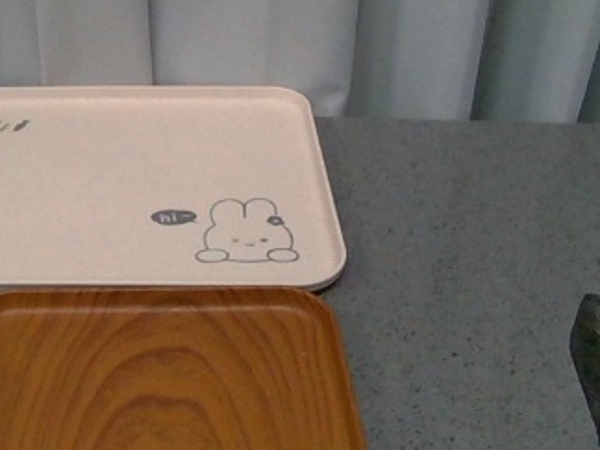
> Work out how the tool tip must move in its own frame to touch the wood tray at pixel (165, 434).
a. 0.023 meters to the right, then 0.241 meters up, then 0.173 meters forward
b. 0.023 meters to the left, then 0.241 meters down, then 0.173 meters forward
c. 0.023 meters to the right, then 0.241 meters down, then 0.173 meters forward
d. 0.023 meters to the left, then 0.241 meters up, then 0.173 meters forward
b
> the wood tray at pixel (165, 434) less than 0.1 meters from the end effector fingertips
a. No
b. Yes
a
